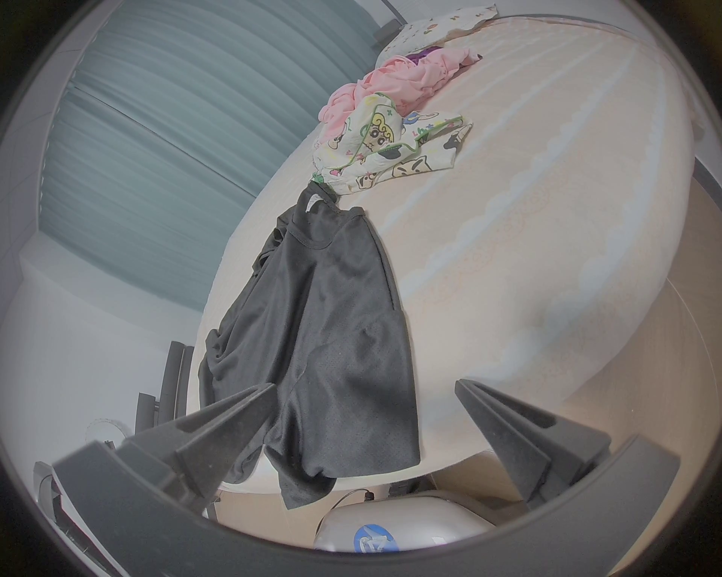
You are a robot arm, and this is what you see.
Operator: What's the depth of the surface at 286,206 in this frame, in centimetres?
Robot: Its depth is about 45.1 centimetres.
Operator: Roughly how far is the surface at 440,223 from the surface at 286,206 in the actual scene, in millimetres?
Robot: Roughly 427 millimetres in a straight line.
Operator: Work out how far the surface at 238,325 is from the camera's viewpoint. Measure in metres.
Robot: That's 0.313 metres.
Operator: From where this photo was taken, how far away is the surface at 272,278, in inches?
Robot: Depth: 11.3 inches.
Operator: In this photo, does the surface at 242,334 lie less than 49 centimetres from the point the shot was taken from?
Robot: Yes
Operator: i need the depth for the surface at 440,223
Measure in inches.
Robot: I'd say 5.5 inches.
